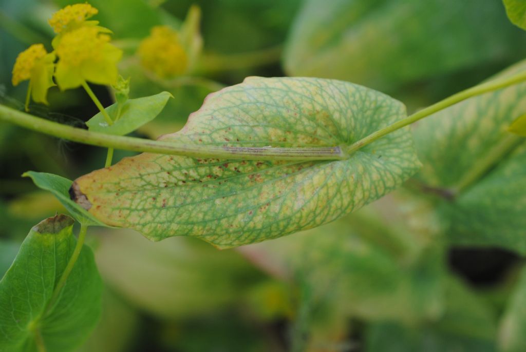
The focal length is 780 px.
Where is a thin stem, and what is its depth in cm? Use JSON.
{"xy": [68, 267], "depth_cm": 16.1}
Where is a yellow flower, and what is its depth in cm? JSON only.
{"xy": [86, 58], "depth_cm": 14.3}
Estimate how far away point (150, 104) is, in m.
0.152
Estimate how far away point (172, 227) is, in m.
0.153
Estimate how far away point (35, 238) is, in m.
0.160
